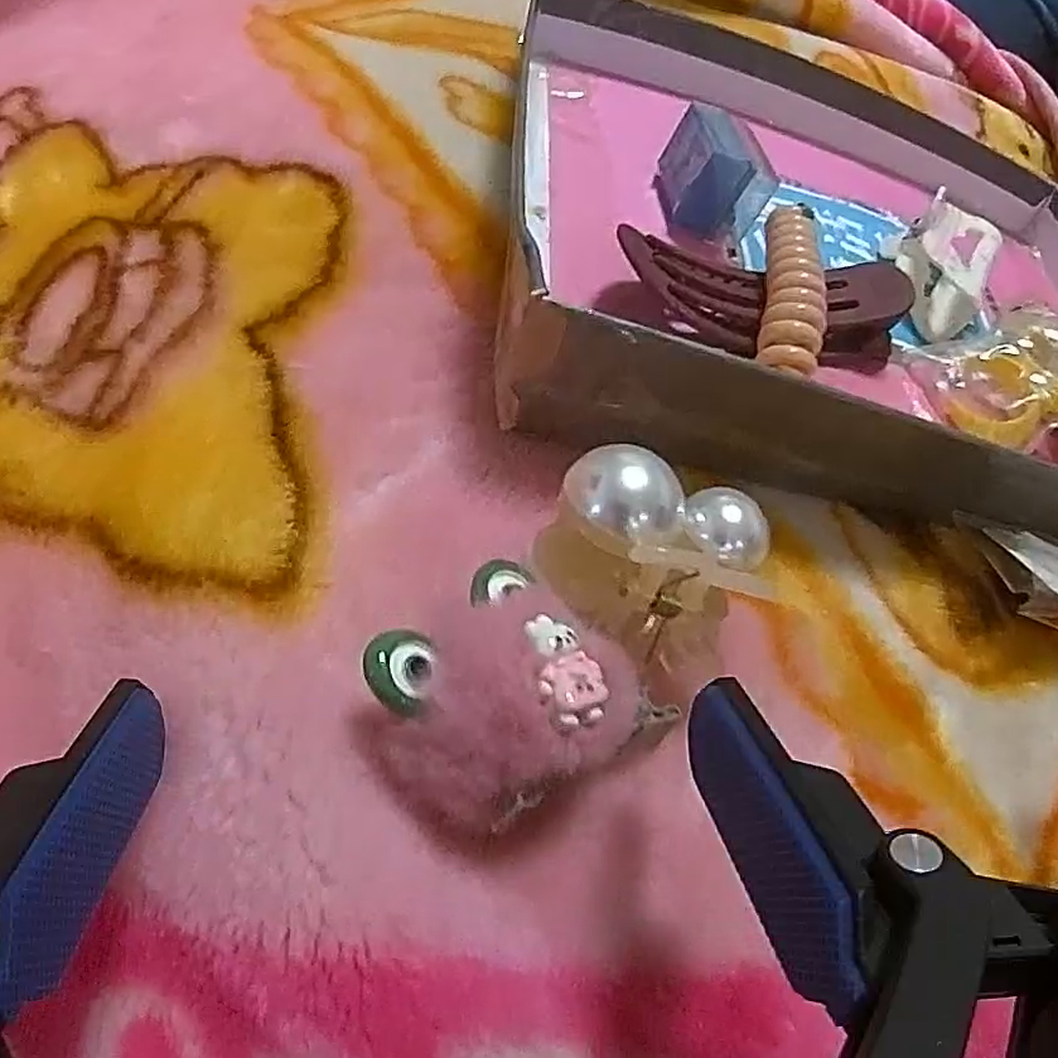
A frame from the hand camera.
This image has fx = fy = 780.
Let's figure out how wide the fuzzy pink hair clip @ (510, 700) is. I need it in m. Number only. 0.040
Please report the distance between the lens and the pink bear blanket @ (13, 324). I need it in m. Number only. 0.172
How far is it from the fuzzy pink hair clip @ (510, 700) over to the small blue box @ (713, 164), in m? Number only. 0.183
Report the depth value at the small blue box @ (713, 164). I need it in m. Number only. 0.212
